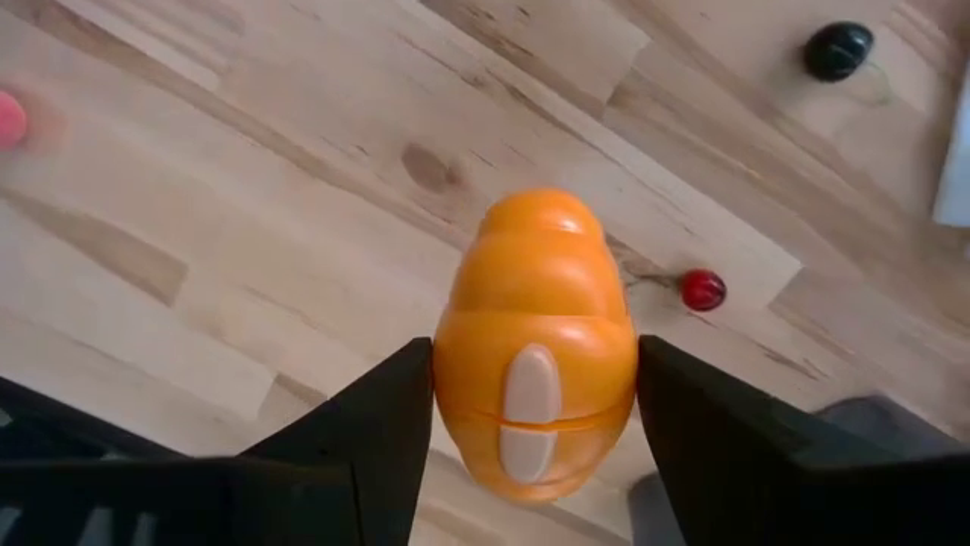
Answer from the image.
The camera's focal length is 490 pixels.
> Would you mind estimating how wide the orange toy fruit @ column 537, row 335 is in centimetres? Digits only.
4.0
> Let me know the length of the orange toy fruit @ column 537, row 335. [centimetres] Digits only.
6.2
